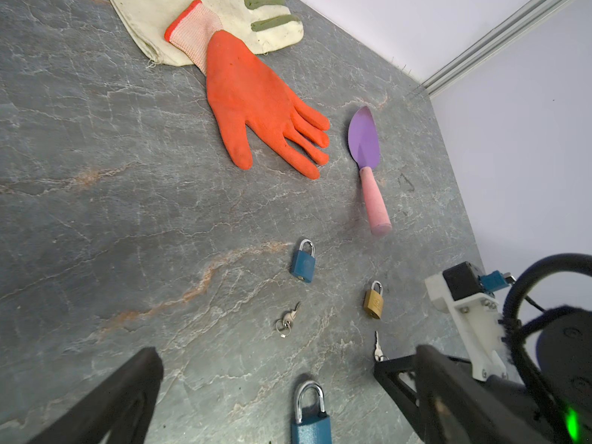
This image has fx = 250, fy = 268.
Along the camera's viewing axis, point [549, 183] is 0.538 m out.
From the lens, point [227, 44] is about 0.263 m away.
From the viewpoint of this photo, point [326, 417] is 0.230 m away.
